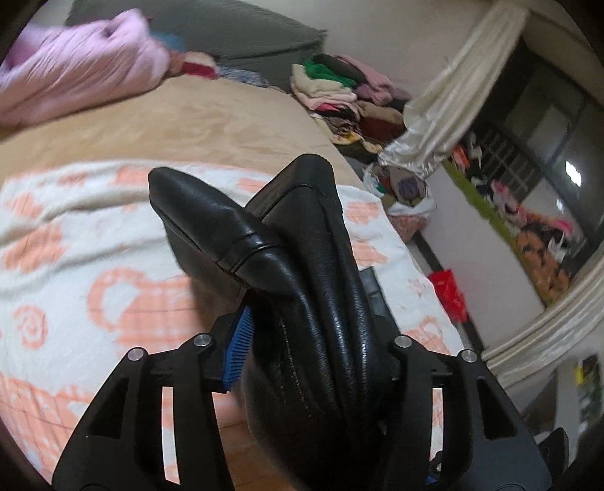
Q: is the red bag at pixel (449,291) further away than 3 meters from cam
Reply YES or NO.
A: NO
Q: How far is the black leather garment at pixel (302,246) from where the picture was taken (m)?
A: 0.097 meters
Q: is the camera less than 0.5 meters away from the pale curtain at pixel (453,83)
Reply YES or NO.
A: NO
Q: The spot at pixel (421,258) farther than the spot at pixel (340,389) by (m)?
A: 1.635 meters
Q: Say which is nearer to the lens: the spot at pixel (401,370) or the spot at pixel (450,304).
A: the spot at pixel (401,370)
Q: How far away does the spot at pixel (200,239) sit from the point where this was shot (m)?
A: 0.105 meters
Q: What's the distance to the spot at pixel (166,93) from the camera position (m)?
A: 0.715 meters
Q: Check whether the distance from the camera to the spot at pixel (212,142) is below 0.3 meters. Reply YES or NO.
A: NO
